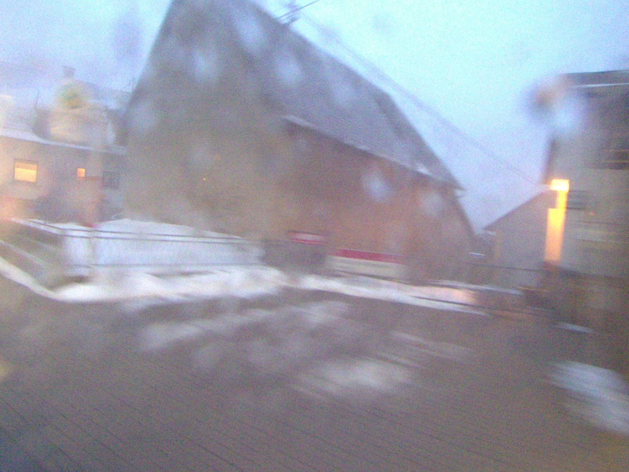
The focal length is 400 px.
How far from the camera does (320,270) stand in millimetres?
11534

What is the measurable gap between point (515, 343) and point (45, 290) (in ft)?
23.8

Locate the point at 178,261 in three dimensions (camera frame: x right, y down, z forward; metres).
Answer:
(-2.85, 0.53, 8.63)

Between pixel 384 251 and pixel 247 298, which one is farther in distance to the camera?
pixel 384 251

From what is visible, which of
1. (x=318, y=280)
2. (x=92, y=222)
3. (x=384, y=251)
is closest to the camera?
(x=92, y=222)

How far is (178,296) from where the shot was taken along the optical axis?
7.31 m

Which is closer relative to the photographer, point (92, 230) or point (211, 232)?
point (92, 230)

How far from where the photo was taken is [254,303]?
7.47 meters

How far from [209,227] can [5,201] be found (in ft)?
57.1

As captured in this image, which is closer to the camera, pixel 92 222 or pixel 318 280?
pixel 92 222

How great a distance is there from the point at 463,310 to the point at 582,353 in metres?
2.92

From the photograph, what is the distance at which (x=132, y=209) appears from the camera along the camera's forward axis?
52.3 ft

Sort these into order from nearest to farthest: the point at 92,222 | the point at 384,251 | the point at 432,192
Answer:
the point at 92,222
the point at 384,251
the point at 432,192

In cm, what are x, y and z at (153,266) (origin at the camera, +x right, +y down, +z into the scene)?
(-295, 55, 760)

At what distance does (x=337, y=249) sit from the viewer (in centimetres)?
946

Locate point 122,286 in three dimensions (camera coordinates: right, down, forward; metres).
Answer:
(-3.08, 0.78, 6.66)

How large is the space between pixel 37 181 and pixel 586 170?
27.5m

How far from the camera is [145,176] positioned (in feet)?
50.5

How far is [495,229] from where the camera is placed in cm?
2524

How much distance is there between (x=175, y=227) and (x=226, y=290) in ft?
21.8

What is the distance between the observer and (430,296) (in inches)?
376

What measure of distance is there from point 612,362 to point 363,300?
17.1ft

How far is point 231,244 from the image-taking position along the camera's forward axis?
10961 mm
